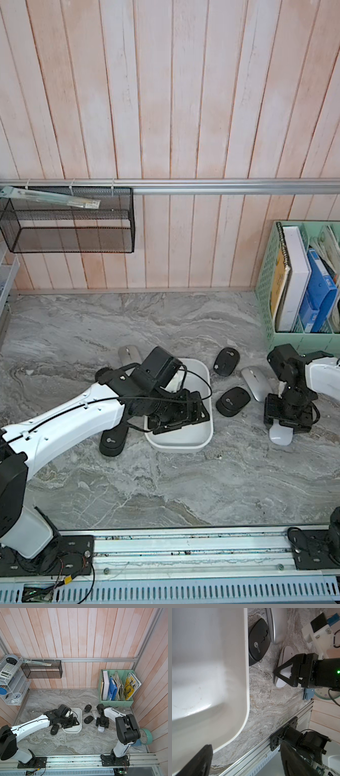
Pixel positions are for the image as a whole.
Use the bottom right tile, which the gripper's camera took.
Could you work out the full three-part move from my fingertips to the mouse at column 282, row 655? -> Right: 10.6 cm; up: 5.6 cm; forward: 23.4 cm.
